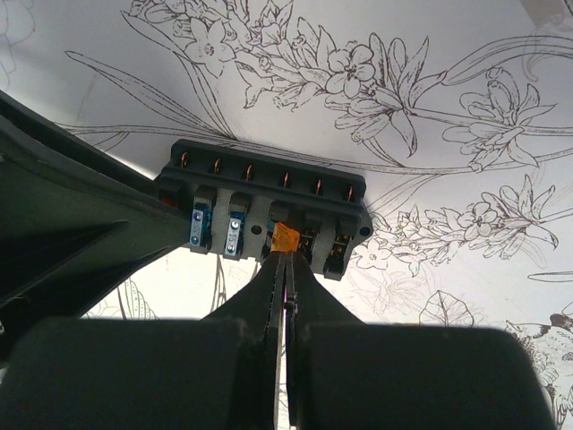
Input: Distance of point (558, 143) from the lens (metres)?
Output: approximately 0.161 m
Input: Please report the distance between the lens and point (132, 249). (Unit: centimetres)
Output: approximately 13.4 cm
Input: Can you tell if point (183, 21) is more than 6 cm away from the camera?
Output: yes
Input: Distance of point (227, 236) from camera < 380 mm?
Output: yes
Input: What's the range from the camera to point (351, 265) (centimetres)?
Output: approximately 19.8 cm
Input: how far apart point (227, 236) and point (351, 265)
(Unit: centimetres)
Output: approximately 7.7 cm
